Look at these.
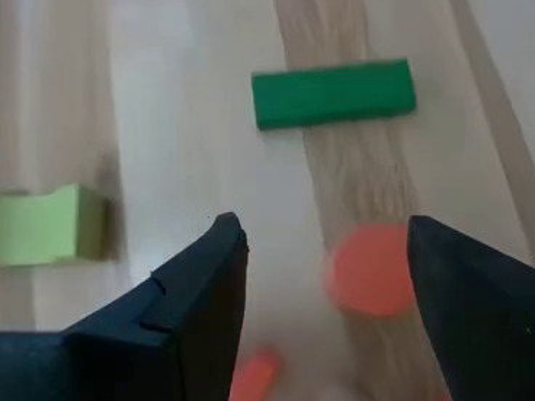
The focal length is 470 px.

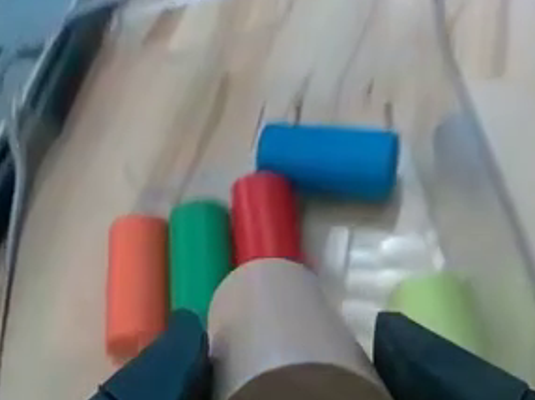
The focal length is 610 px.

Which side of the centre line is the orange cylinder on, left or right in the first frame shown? right
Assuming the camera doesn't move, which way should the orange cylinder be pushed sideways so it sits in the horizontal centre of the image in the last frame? right
